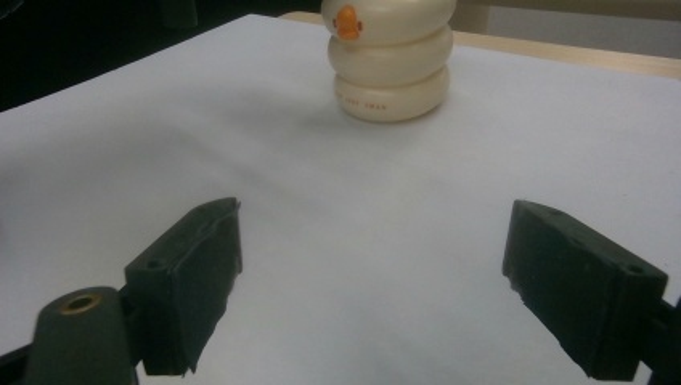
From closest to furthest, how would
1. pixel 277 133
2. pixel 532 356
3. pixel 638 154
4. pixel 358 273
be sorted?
pixel 532 356 < pixel 358 273 < pixel 638 154 < pixel 277 133

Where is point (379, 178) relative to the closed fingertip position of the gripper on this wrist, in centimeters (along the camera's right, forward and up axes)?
(2.0, 13.8, 1.6)

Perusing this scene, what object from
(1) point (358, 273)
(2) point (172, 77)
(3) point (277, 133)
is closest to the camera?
(1) point (358, 273)

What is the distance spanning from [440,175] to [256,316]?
0.152m

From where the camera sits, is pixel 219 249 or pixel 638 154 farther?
pixel 638 154

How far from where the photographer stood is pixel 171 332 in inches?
2.54

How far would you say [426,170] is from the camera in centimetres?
25.1

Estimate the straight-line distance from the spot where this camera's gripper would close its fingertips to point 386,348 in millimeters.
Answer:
84

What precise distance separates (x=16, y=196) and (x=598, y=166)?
1.470 ft

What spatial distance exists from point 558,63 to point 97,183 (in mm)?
440

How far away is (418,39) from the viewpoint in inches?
10.14

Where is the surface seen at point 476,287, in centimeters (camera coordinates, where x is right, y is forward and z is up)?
(7.0, 17.9, -4.9)

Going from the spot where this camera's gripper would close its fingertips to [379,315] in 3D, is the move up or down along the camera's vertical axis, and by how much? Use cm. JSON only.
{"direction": "down", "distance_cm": 5.5}

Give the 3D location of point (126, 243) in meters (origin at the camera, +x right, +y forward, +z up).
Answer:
(-0.145, 0.236, -0.034)

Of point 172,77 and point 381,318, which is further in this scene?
point 172,77

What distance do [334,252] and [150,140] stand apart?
233 mm

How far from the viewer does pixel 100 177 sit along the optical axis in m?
0.297

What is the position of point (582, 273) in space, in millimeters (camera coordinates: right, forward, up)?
(51, 74, -17)

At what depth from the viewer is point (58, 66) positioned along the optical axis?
53.4cm

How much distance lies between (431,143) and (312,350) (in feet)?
0.584

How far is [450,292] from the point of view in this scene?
17.9cm

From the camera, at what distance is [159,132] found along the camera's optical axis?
13.45 inches

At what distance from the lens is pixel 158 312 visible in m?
0.064

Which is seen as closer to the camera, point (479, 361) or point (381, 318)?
point (479, 361)

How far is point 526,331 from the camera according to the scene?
0.525 ft

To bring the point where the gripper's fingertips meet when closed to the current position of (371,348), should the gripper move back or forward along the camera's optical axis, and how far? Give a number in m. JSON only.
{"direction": "forward", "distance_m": 0.051}

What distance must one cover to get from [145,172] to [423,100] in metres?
0.240
